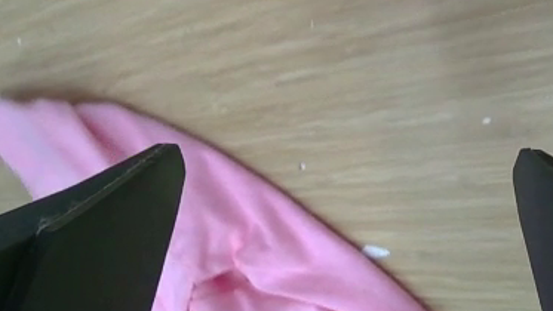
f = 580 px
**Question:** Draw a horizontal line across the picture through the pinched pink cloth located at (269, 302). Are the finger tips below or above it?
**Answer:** Above.

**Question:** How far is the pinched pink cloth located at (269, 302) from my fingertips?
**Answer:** 0.229m.

